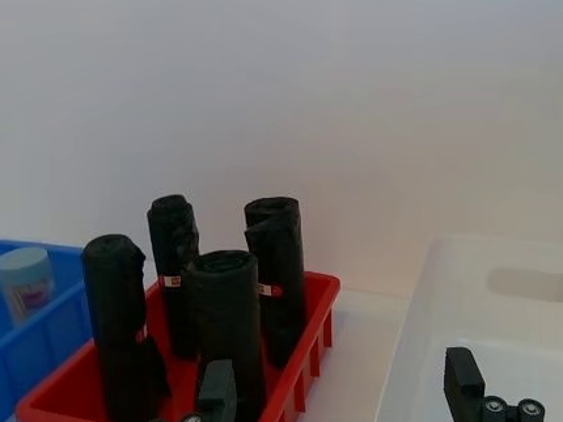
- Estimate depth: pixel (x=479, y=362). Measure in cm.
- It's 48.1 cm away.
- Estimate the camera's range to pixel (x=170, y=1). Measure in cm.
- Roughly 56.3 cm from the viewpoint.
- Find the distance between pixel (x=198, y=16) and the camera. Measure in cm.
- Roughly 55.8 cm.
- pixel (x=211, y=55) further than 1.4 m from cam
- Nope.
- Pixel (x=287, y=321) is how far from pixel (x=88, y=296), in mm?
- Somewhere around 169 mm.
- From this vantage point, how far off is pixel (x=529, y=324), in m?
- 0.484 m, roughly.
